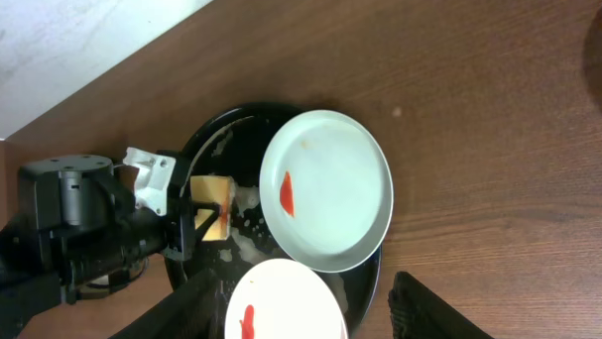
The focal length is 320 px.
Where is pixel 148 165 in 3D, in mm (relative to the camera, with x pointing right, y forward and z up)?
(-179, 377, 5)

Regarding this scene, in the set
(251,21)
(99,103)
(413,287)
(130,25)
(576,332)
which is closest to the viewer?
(413,287)

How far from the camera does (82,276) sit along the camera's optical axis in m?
0.295

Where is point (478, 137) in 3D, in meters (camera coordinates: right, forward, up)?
(0.180, 0.324, 0.033)

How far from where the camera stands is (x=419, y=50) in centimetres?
35.8

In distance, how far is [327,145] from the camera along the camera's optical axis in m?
0.387

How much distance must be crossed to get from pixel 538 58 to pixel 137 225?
440 mm

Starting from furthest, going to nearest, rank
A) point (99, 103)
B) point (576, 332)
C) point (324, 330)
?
point (99, 103)
point (324, 330)
point (576, 332)

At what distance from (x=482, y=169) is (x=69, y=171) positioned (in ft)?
1.258

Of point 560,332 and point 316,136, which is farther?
point 316,136

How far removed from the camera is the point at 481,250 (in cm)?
31.8

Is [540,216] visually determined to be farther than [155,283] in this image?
No

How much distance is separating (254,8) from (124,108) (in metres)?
0.340

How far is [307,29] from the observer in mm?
432

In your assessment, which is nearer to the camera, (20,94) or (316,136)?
(316,136)

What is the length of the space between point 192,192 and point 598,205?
41.8 centimetres

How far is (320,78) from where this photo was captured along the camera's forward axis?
0.418m

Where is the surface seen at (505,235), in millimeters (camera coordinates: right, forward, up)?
(198, 308, -64)

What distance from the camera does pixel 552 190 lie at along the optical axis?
11.48 inches

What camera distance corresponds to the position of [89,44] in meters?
0.578

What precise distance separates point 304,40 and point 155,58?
1.045 ft

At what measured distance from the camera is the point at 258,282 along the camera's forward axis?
0.437 meters

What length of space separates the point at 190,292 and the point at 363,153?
304mm
